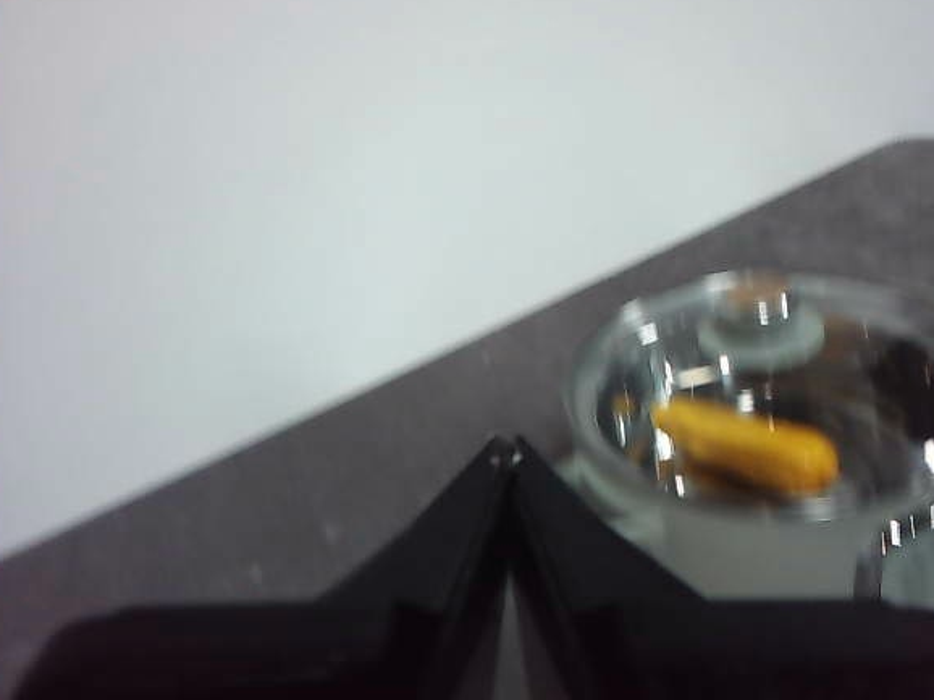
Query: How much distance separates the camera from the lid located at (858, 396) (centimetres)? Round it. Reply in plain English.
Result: The range from the camera to the lid located at (858, 396) is 52 centimetres.
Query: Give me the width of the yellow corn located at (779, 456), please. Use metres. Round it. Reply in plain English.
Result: The physical width of the yellow corn located at (779, 456) comes out to 0.04 metres.
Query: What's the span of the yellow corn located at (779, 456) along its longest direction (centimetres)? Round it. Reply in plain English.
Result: A ruler laid along the yellow corn located at (779, 456) would read about 12 centimetres.
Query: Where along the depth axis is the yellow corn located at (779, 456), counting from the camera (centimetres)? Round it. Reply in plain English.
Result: The range from the camera to the yellow corn located at (779, 456) is 45 centimetres.
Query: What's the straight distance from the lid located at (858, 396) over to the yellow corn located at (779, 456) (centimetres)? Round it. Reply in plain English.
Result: The lid located at (858, 396) and the yellow corn located at (779, 456) are 11 centimetres apart.
